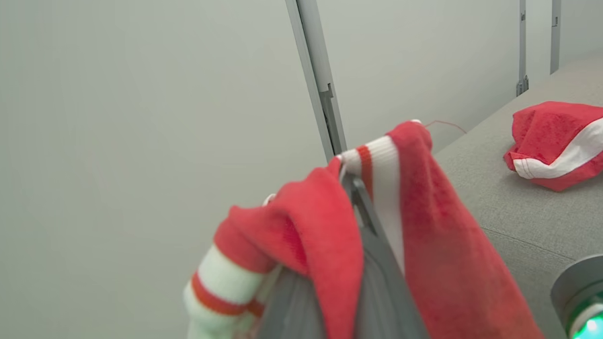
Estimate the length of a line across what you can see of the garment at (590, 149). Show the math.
Real size ≈ 10.0 cm
Endpoints: (586, 179), (597, 107)
Apparent size = √((597 − 586)² + (179 − 107)²) = 73 px
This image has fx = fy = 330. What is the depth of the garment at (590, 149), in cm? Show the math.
Depth = focal length × real size ÷ apparent size = 330 × 10.0 ÷ 73 = 45.2 cm
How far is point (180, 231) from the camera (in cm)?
57.2
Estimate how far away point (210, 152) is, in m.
0.59
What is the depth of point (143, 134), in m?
0.51
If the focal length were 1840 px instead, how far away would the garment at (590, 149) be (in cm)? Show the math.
Depth = focal length × real size ÷ apparent size = 1840 × 10.0 ÷ 73 = 252.1 cm
